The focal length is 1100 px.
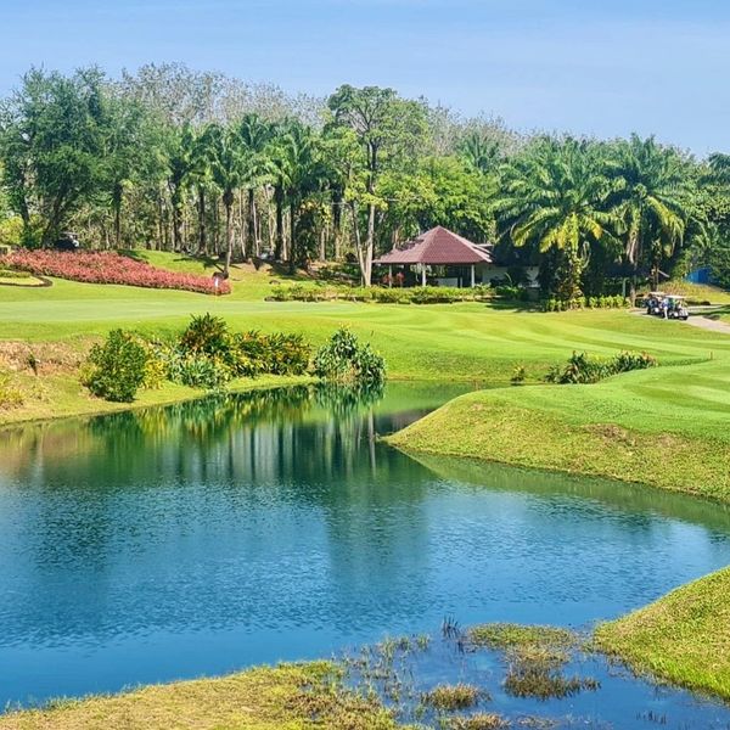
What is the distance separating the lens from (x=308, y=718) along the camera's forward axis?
15.7 m

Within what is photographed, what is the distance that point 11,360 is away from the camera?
4856 cm

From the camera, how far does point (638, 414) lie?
3603 centimetres

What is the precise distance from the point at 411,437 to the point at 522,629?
20.5 m

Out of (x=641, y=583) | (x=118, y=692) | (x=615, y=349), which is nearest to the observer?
(x=118, y=692)

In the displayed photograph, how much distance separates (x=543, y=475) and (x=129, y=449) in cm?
1464

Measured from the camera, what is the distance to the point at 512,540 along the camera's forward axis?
26.4 meters

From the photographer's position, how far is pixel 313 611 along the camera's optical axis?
20984mm

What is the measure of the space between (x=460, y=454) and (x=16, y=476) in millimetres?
14394

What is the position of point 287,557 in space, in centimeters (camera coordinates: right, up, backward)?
(-173, -433, -2472)

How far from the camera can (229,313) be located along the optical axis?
227 ft

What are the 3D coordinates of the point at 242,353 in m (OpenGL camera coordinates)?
(-6.52, 0.62, -58.72)

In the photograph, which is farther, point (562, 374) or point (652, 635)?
point (562, 374)

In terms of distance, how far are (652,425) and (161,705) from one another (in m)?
22.1

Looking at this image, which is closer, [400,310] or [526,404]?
[526,404]

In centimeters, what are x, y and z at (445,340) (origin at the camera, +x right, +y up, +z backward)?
(481, 148, -6550)

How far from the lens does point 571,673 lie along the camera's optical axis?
17.5 m

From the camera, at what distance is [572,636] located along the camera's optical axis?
19375 millimetres

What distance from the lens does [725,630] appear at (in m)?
17.8

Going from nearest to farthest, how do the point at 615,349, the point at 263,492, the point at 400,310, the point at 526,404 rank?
1. the point at 263,492
2. the point at 526,404
3. the point at 615,349
4. the point at 400,310

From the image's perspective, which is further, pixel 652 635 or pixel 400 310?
pixel 400 310

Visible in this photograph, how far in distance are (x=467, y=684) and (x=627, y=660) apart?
289cm

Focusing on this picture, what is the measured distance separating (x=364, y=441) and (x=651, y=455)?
1173 centimetres
